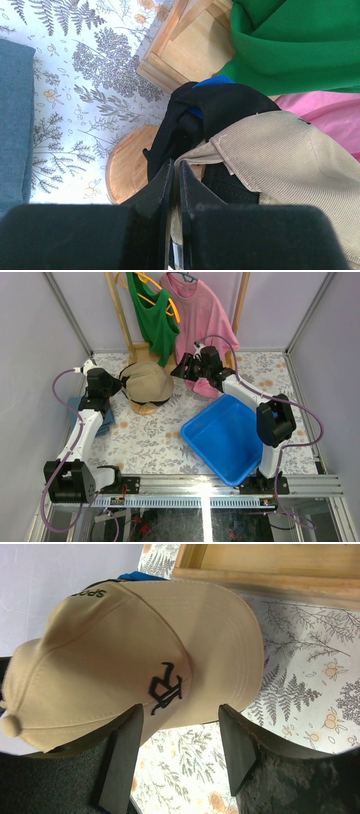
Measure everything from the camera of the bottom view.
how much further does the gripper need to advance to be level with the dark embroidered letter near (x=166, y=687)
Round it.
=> 0.03 m forward.
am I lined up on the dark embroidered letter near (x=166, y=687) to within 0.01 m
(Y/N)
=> N
